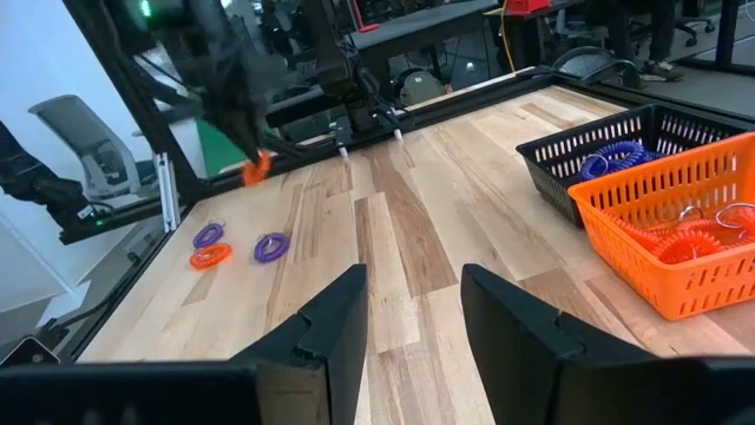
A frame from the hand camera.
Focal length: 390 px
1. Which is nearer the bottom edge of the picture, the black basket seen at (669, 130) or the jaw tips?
The jaw tips are nearer the bottom of the picture than the black basket seen at (669, 130).
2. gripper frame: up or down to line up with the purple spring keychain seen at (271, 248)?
The gripper should go down.
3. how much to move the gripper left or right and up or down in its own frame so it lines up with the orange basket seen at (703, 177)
The gripper should go 24.5 centimetres right and 2.4 centimetres down.
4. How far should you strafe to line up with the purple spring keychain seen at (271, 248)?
15.4 centimetres left.
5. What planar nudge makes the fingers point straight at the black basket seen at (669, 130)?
Slide 27.4 centimetres right and 0.1 centimetres up.
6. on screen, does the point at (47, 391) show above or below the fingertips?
In the 2D image, the point at (47, 391) is below the fingertips.
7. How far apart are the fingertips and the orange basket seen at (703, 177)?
31.7 centimetres.
